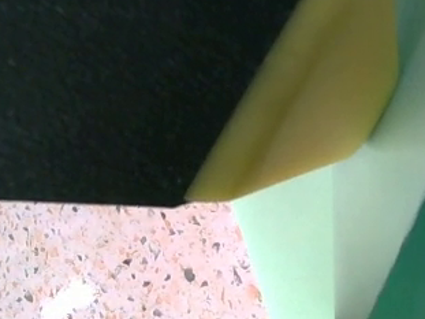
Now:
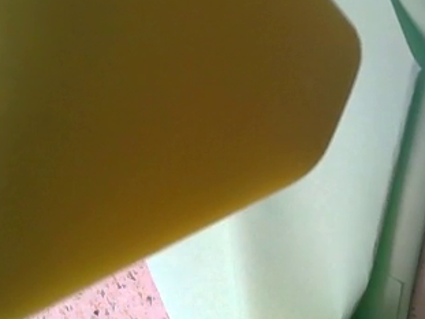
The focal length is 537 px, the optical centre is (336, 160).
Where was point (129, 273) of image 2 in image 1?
[192, 217]
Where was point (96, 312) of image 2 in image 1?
[127, 262]
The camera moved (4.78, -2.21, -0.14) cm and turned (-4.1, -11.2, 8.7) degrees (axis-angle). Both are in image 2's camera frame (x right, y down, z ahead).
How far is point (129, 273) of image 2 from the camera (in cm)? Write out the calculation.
Match in image 1: (192, 217)
Lens distortion: small
Corrected for the turn = (192, 217) rotated by (4.1, 11.2, -8.7) degrees = (307, 190)
Parallax in x = 307 - 129 = 178 px
Pixels from centre = 307 - 336 = -29 px
Depth = (focal length * move right - pixels from centre * move ahead) / parallax = (537 * 4.78 - (-29) * (-0.14)) / 178 = (2566.86 - 4.06) / 178 = 2562.8 / 178 = 14.4 cm
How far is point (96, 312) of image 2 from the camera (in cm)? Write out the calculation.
Match in image 1: (127, 262)
Lens distortion: small
Corrected for the turn = (127, 262) rotated by (4.1, 11.2, -8.7) degrees = (256, 239)
Parallax in x = 256 - 96 = 160 px
Pixels from centre = 256 - 336 = -80 px
Depth = (focal length * move right - pixels from centre * move ahead) / parallax = (537 * 4.78 - (-80) * (-0.14)) / 160 = (2566.86 - 11.2) / 160 = 2555.66 / 160 = 16.0 cm
